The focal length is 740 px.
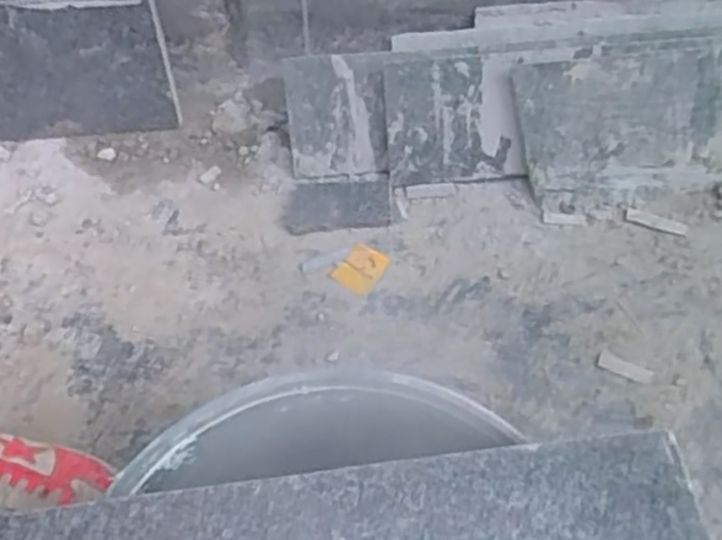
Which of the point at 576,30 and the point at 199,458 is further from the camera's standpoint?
the point at 576,30

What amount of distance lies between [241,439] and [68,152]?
1.929ft

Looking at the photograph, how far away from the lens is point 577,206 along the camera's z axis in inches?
35.39

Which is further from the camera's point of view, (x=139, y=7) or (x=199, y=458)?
(x=139, y=7)

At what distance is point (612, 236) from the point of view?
0.88 m

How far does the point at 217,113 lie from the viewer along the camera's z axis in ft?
3.11

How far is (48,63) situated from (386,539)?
27.84 inches

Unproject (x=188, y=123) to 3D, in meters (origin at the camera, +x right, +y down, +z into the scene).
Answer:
(-0.220, -0.187, 0.943)

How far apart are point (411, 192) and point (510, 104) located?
6.09 inches

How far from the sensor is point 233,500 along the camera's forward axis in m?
0.40

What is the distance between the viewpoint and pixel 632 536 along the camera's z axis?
1.273ft

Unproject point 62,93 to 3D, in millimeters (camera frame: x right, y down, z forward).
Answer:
(-357, -210, 885)

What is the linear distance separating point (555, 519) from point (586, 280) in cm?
49.8

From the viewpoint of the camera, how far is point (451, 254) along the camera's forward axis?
0.87 meters

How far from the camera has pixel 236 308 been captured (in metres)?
0.83

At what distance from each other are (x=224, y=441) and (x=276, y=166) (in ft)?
1.69

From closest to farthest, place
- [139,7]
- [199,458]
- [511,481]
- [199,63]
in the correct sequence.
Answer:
[511,481] → [199,458] → [139,7] → [199,63]

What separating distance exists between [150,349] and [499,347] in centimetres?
38.2

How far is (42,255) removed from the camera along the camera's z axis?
844 mm

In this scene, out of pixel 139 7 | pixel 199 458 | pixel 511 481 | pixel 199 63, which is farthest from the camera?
pixel 199 63

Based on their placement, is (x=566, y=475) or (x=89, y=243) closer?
(x=566, y=475)

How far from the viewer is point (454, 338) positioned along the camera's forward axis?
82.3cm

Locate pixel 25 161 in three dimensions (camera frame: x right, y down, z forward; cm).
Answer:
(-41.6, -13.5, 91.9)
